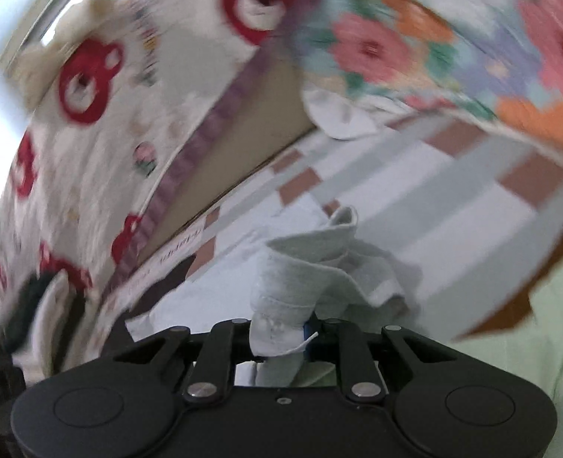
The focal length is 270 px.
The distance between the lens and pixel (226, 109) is 531 millimeters.
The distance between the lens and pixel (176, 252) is 576 millimeters.
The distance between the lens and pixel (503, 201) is 176 millimeters.
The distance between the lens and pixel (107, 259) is 689 millimeters.
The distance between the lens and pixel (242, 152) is 592 millimeters.
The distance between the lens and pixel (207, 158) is 589 millimeters.
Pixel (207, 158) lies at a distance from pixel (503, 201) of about 560 millimeters.
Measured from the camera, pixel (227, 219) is 512 millimeters away.
